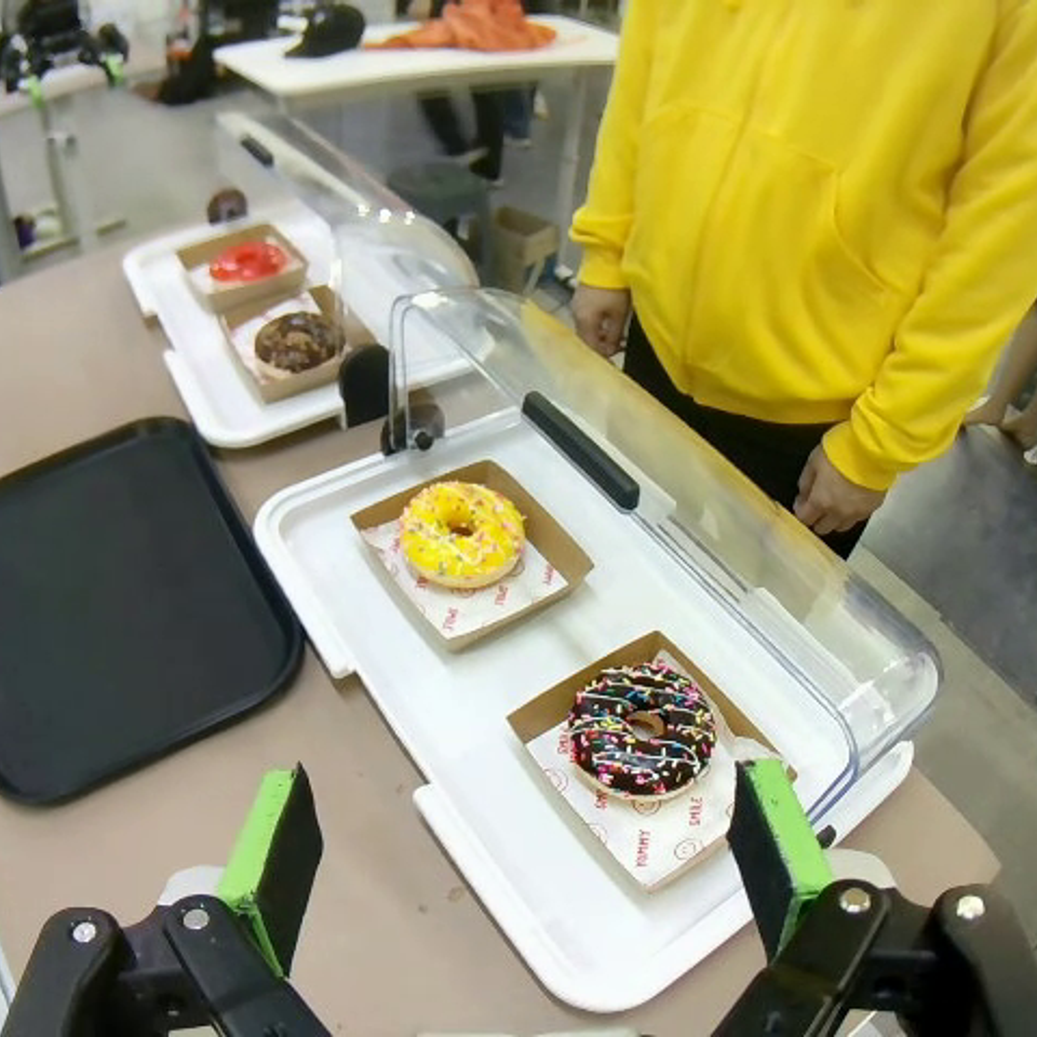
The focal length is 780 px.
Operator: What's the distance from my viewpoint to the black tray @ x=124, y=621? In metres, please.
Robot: 0.523 metres, roughly.
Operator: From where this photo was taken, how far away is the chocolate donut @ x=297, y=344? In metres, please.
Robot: Around 0.732 metres.
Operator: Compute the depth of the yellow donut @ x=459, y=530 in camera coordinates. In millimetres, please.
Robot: It's about 586 millimetres away.
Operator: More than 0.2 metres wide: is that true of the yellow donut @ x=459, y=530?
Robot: no
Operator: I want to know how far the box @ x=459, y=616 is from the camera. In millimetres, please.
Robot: 554 millimetres, roughly.
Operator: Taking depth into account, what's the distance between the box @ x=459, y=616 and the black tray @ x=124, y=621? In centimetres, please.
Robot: About 26.0 centimetres apart.
